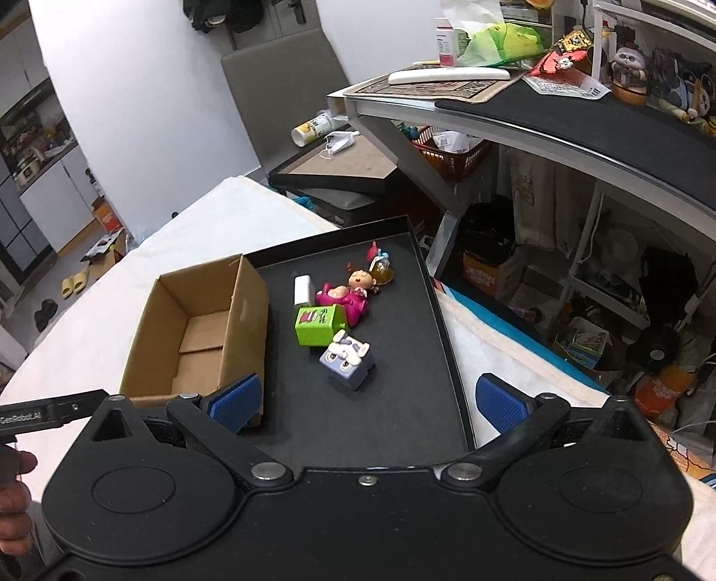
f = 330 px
the cluttered desk @ column 582, row 121 camera range: 9.7 inches
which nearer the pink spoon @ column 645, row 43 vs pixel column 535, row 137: no pink spoon visible
